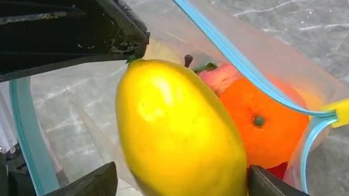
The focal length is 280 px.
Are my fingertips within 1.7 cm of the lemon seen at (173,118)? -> No
